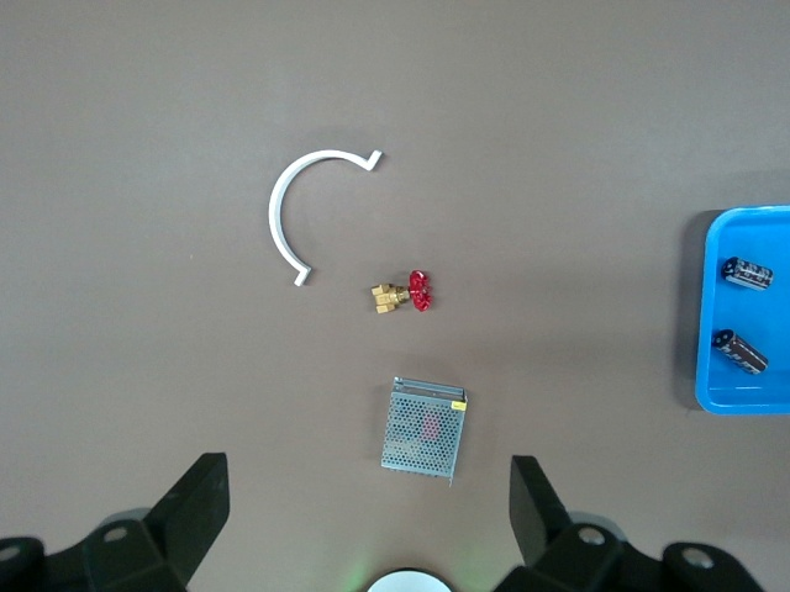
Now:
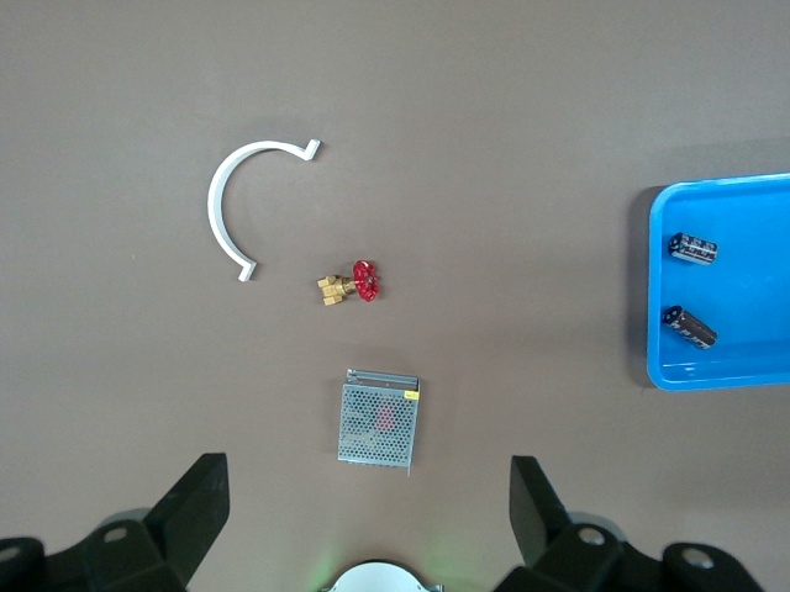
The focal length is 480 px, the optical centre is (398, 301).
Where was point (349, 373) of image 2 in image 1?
[396, 380]
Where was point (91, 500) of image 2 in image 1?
[133, 493]
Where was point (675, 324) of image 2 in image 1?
[726, 348]
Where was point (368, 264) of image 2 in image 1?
[423, 274]
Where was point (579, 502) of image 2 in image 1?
[618, 521]
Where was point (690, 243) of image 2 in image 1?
[746, 268]
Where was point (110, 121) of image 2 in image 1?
[178, 124]
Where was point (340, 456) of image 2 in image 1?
[383, 463]
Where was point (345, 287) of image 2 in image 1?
[398, 296]
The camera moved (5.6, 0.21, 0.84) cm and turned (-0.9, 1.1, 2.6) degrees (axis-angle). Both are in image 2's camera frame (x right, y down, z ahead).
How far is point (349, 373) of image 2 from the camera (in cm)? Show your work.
In image 1: (396, 380)
Lens distortion: small
With the camera's turn undone = (396, 380) rotated by (0.9, -1.1, -2.6) degrees = (390, 373)
Parallax in x = 390 - 349 = 41 px
Pixels from centre = 390 - 398 = -8 px
Depth = (focal length * move right - pixels from centre * move ahead) / parallax = (480 * 5.6 - (-8) * 0.84) / 41 = (2688 - (-6.72)) / 41 = 2694.72 / 41 = 65.7 cm
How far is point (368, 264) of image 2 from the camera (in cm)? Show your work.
In image 1: (423, 274)
Lens distortion: small
With the camera's turn undone = (423, 274) rotated by (0.9, -1.1, -2.6) degrees = (412, 266)
Parallax in x = 412 - 368 = 44 px
Pixels from centre = 412 - 398 = 14 px
Depth = (focal length * move right - pixels from centre * move ahead) / parallax = (480 * 5.6 - 14 * 0.84) / 44 = (2688 - 11.76) / 44 = 2676.24 / 44 = 60.8 cm
